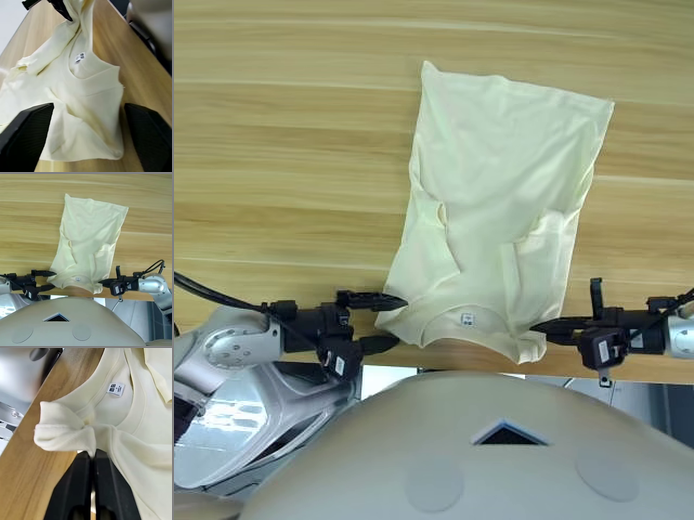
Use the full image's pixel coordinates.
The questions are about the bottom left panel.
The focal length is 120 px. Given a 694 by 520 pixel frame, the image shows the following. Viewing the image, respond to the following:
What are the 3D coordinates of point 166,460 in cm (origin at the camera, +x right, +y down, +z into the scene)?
(8.2, 2.7, 12.6)

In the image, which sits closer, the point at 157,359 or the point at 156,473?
the point at 156,473

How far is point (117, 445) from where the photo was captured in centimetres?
11.0

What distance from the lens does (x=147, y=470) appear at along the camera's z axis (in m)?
0.12

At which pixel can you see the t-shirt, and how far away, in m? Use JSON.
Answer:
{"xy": [159, 441], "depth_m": 0.146}

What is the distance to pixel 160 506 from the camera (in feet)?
0.36

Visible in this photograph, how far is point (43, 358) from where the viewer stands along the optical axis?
0.14 metres

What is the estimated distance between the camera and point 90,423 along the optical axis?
12.2 centimetres

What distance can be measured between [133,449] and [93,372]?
0.359 feet

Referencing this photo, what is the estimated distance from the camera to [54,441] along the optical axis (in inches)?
3.40

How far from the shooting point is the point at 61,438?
87mm

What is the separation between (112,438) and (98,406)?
0.172 ft

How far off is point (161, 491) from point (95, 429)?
88mm

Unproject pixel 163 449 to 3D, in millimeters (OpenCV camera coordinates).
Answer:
(82, 16, 131)

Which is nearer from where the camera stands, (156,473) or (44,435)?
(44,435)

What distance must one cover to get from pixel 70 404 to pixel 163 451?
4.17 inches

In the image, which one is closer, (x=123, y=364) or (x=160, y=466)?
(x=160, y=466)

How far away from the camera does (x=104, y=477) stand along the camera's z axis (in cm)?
6.3
